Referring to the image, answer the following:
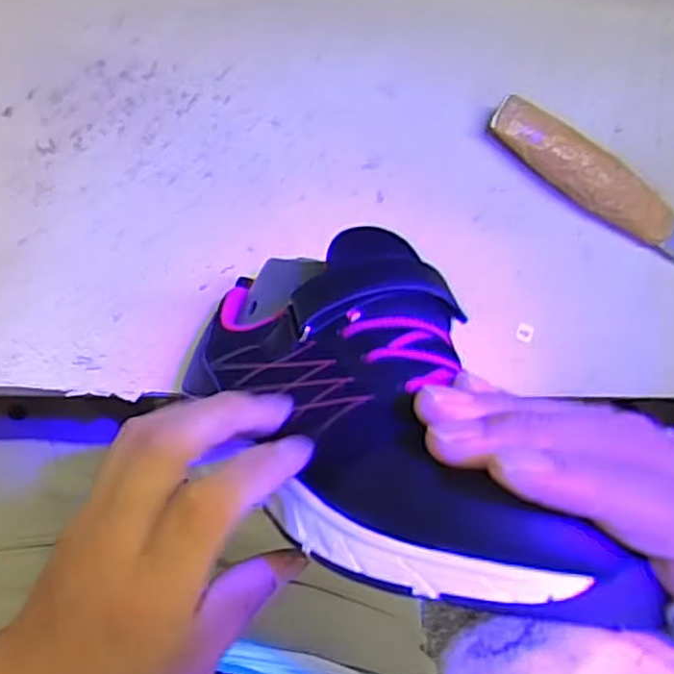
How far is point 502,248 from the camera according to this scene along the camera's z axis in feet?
1.456

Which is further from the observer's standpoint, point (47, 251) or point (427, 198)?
point (427, 198)

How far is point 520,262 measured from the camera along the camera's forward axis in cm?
44.8

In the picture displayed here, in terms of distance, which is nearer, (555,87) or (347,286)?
(347,286)

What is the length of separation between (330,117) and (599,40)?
7.18 inches

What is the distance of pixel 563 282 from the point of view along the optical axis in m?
0.451

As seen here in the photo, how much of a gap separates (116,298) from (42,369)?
0.182 feet

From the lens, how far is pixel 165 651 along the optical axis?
226 mm

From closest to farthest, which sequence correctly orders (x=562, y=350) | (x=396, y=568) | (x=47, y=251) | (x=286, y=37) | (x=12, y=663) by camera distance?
(x=396, y=568), (x=12, y=663), (x=47, y=251), (x=286, y=37), (x=562, y=350)

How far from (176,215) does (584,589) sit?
27.0 cm

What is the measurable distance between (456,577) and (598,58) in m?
0.381

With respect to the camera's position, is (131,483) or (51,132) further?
(51,132)

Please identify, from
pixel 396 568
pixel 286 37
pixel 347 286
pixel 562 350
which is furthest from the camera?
pixel 562 350

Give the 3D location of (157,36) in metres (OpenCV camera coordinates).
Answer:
(-0.102, -0.167, 0.375)

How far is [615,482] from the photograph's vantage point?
19.0cm

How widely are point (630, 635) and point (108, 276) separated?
27.6cm

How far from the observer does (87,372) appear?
0.354 m

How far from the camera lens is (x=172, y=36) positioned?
379mm

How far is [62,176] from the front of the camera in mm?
351

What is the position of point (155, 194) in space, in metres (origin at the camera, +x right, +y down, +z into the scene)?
(-0.102, -0.078, 0.368)

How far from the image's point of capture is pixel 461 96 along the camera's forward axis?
43.9 cm

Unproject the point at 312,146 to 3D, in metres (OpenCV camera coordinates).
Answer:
(-0.018, -0.109, 0.405)

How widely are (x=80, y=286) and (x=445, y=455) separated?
230 mm
